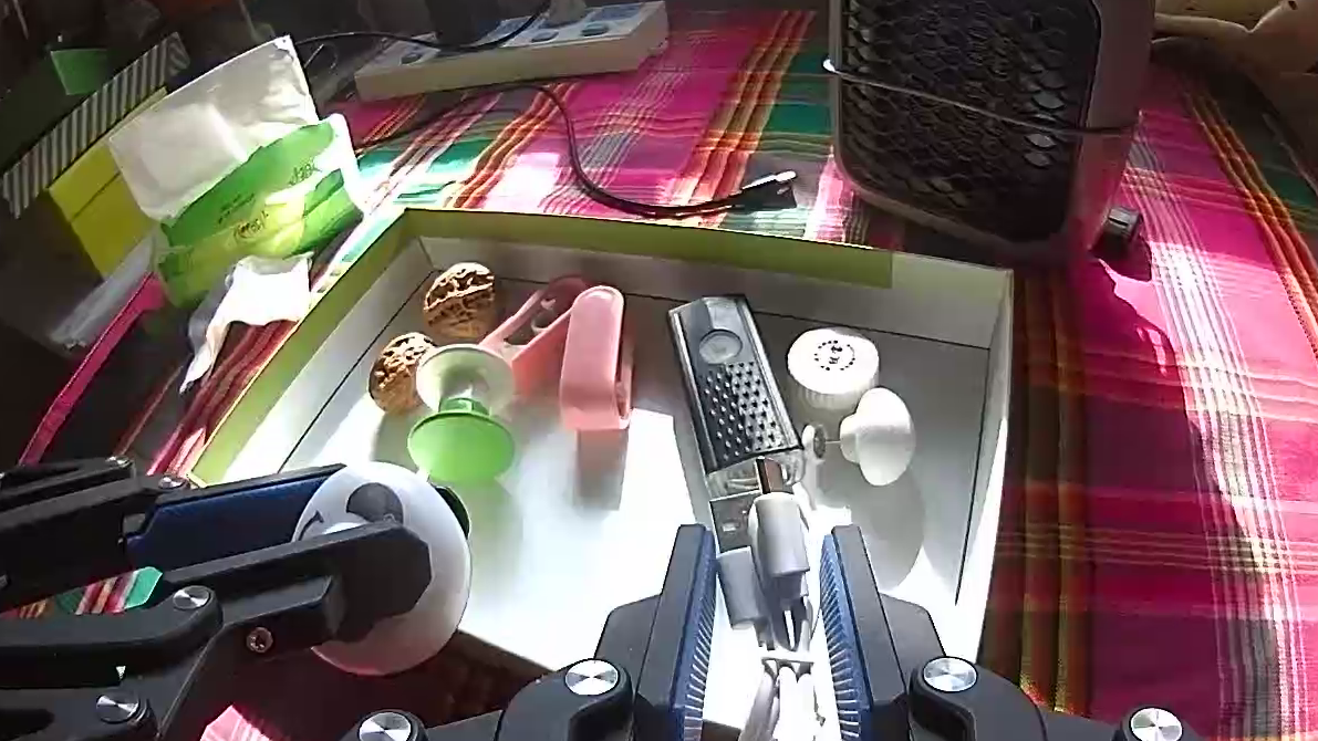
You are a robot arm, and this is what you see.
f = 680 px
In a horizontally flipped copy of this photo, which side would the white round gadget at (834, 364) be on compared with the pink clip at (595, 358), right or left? left
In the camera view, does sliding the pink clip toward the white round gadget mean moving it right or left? right
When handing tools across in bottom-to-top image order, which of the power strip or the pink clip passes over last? the power strip
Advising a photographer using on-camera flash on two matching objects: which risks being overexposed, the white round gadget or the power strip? the white round gadget
